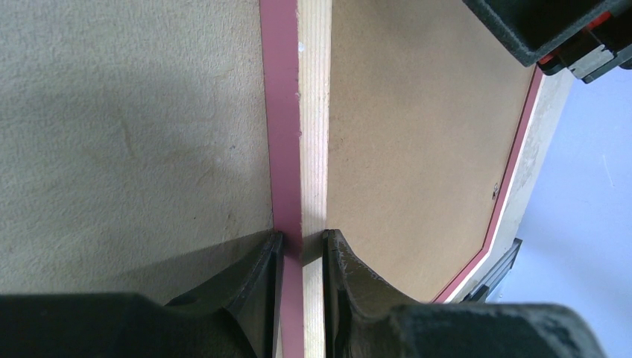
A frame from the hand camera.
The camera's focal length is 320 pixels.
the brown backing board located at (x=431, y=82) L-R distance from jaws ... right by 80 mm
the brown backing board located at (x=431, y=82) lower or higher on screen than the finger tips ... higher
